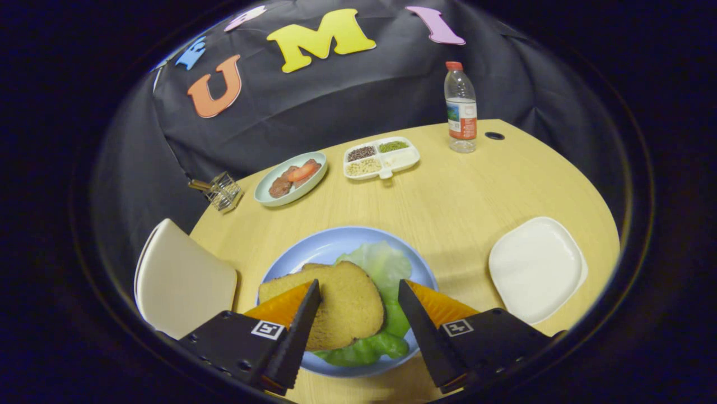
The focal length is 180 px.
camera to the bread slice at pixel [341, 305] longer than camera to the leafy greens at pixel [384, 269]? No
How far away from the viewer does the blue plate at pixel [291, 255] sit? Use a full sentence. The camera's distance to the blue plate at pixel [291, 255] comes out to 206 mm.
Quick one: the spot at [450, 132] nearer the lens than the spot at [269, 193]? Yes
